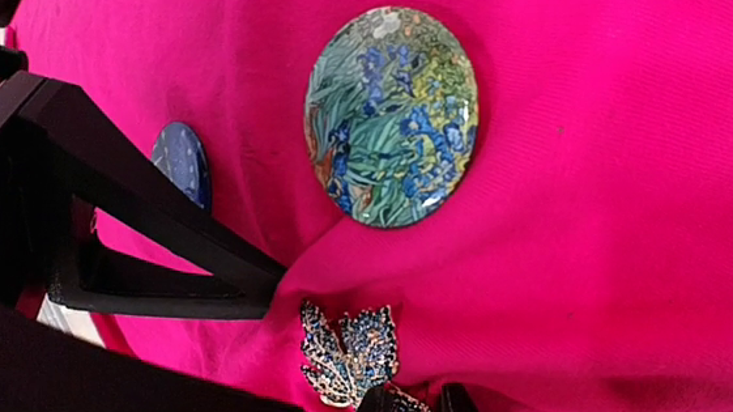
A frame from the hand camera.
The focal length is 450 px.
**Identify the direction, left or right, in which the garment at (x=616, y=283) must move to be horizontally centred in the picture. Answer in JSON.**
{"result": "left"}

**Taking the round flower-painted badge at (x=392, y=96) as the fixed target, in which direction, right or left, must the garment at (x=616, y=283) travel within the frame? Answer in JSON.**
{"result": "left"}

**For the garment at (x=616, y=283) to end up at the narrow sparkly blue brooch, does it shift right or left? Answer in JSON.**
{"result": "left"}

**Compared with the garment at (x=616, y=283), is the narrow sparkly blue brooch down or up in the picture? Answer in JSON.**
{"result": "down"}

